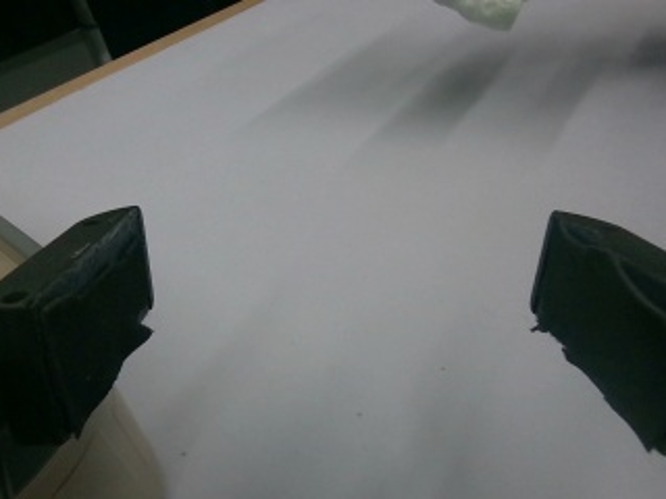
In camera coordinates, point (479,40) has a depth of 42.2 centimeters.
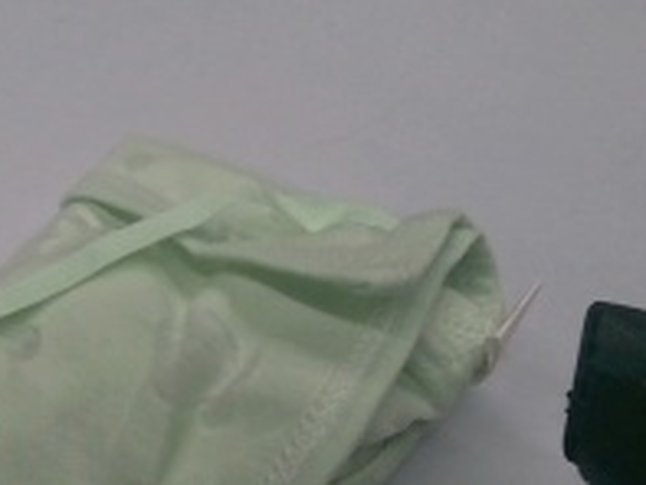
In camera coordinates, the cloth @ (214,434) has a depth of 12.1 centimeters.
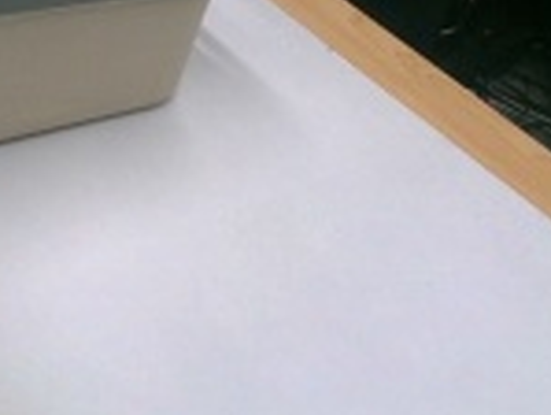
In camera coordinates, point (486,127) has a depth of 52.7 centimeters.
